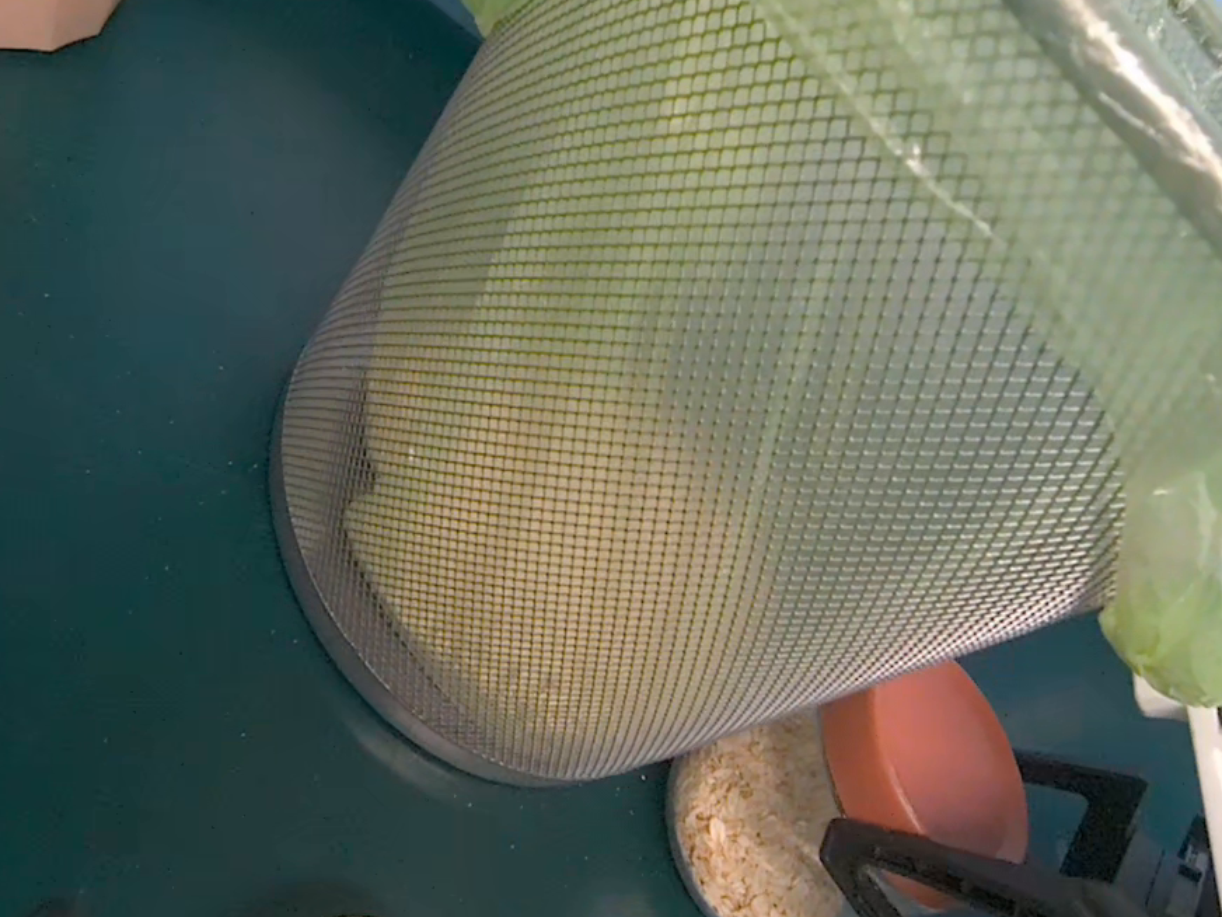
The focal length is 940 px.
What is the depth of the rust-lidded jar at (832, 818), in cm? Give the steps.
True size: about 12.2 cm
Edges: (681, 872), (1014, 754)
Size in pixels = sqrt((1014 - 681)^2 + (872 - 754)^2) = 353 px
Distance = focal length * true size / size in pixels = 940 * 12.2 / 353 = 32.5 cm
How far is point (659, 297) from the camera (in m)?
0.20
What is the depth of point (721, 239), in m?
0.18
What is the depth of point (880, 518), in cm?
19.0
